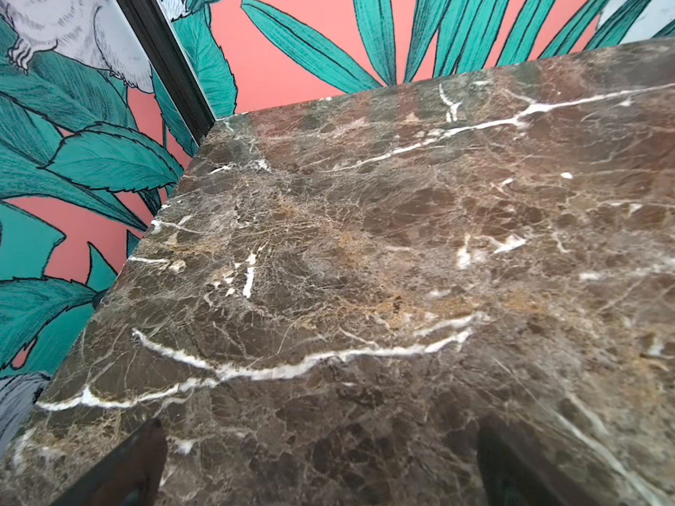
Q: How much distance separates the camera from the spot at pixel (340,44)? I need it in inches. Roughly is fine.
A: About 15 inches
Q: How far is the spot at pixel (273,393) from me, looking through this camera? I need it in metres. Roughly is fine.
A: About 0.18 metres
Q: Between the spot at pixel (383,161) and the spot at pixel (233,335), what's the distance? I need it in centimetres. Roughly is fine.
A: About 19 centimetres
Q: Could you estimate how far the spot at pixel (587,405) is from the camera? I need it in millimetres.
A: About 148 millimetres
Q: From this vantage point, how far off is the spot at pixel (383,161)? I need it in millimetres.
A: About 286 millimetres
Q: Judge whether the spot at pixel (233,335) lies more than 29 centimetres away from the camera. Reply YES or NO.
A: NO
